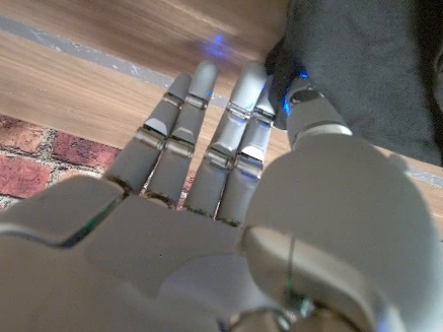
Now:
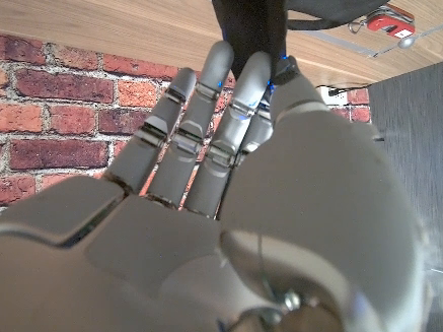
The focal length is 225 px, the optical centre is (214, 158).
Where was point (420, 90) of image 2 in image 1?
out of view
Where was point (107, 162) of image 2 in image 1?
hidden
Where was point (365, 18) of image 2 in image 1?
out of view
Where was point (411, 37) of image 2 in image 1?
out of view
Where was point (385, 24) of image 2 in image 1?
out of view
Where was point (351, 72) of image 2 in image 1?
out of view
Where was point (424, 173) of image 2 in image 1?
out of view
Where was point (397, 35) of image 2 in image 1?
out of view
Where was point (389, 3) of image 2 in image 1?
out of view
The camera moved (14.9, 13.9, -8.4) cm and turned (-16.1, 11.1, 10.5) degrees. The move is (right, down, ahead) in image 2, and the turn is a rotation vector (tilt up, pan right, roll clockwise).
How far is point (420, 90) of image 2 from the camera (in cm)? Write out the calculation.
In image 1: out of view, so can't triangulate
Estimated depth ~ 155.4 cm
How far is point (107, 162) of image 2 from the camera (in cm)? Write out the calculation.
In image 1: hidden, so can't triangulate
Estimated depth ~ 52.8 cm
